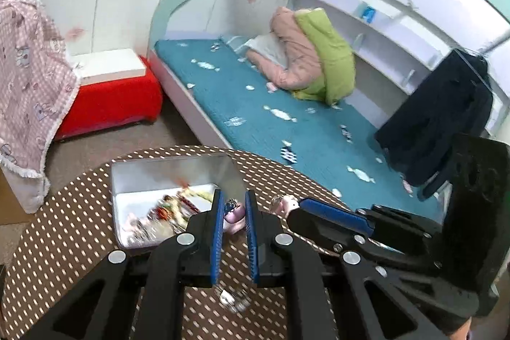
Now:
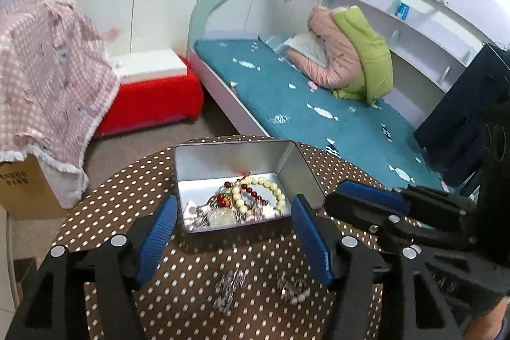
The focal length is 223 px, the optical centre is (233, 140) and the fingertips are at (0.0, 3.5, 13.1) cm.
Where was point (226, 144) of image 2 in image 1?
[164, 159]
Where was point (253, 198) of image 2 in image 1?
[190, 210]
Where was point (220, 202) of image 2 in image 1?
[159, 215]
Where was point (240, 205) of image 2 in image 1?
[178, 217]
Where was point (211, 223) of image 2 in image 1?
[150, 235]
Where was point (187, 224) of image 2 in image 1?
[128, 236]
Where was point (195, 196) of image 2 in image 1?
[135, 209]
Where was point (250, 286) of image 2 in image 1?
[189, 295]
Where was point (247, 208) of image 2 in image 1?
[185, 220]
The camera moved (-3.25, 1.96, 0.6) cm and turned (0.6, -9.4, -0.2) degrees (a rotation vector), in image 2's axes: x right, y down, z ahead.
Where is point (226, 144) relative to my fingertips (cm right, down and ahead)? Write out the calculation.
Same point in image 1: (164, 159)
Lens distortion: too large to triangulate
Estimated depth ≈ 23.7 cm
Right of the camera = (x − centre x) × depth ÷ focal length = (226 − 233) × 23.7 ÷ 223 = -0.7 cm
Down from the camera = (y − centre y) × depth ÷ focal length = (144 − 140) × 23.7 ÷ 223 = 0.4 cm
From the fingertips = (right, down, depth) − fingertips = (-0.7, 0.4, 23.7) − (0.0, 3.5, 13.1) = (-0.7, -3.1, 10.6) cm
Between the fingers? no
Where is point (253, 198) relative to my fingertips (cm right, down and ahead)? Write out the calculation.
Same point in image 1: (190, 210)
Lens distortion: too large to triangulate
Estimated depth ≈ 25.9 cm
Right of the camera = (x − centre x) × depth ÷ focal length = (253 − 233) × 25.9 ÷ 223 = 2.3 cm
Down from the camera = (y − centre y) × depth ÷ focal length = (198 − 140) × 25.9 ÷ 223 = 6.7 cm
From the fingertips = (right, down, depth) − fingertips = (2.3, 6.7, 25.9) − (0.0, 3.5, 13.1) = (2.3, 3.2, 12.8) cm
Between the fingers? no
